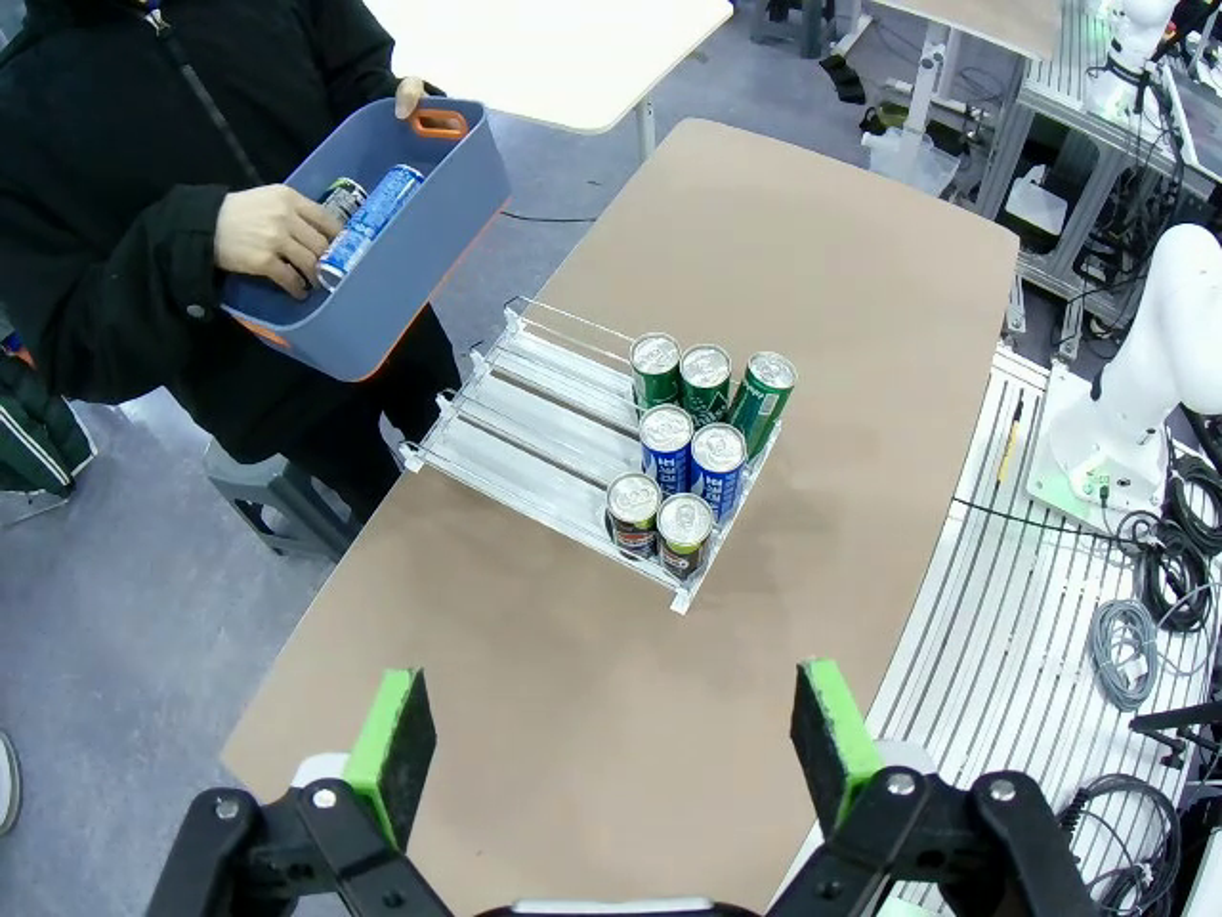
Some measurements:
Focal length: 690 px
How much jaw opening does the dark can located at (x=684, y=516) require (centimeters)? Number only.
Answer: 4.5
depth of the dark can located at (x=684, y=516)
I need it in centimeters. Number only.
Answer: 62.2
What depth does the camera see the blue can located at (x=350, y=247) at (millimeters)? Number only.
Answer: 583
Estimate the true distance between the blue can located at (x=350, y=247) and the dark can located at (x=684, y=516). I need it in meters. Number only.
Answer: 0.398
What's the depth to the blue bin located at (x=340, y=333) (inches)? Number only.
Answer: 21.7
